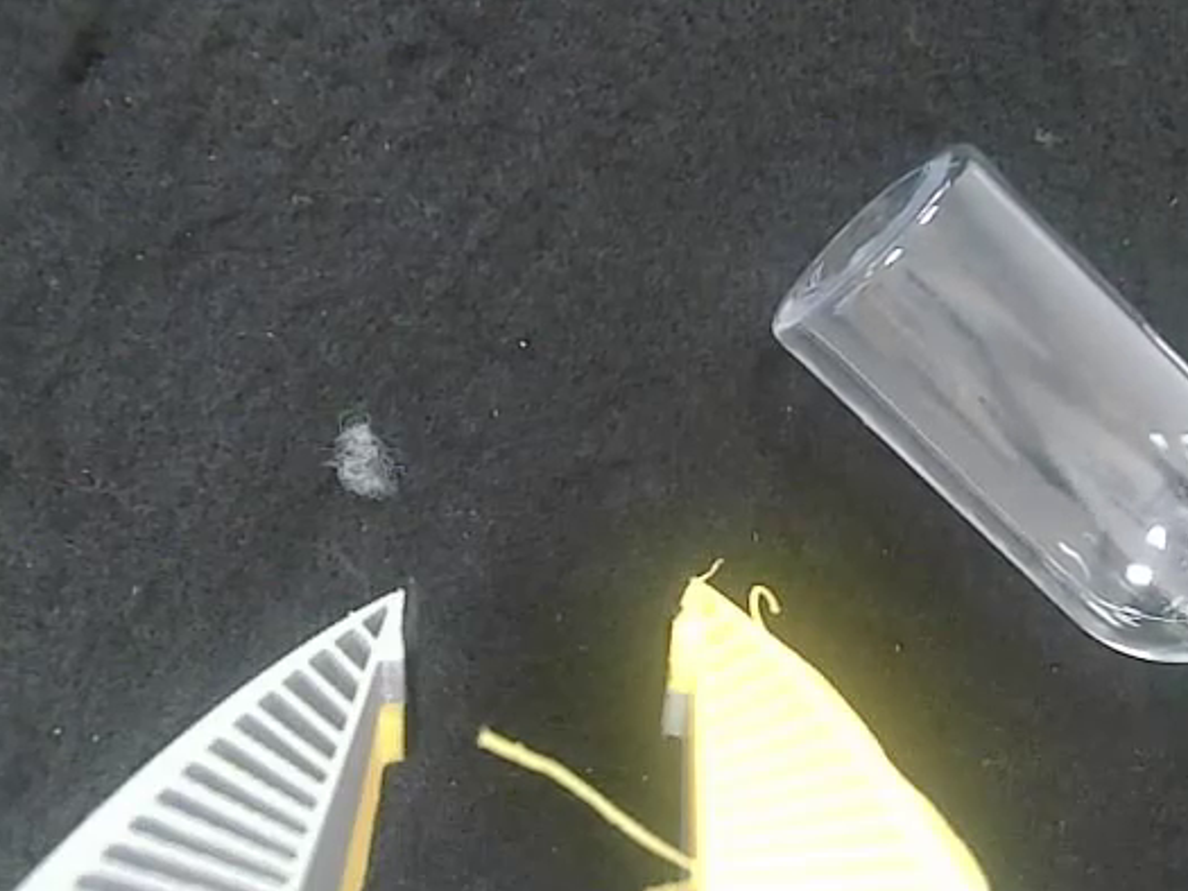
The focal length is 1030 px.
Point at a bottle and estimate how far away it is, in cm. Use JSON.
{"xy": [971, 338], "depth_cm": 15.8}
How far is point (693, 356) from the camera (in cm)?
18.1
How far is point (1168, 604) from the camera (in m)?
0.173
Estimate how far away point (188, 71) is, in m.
0.166
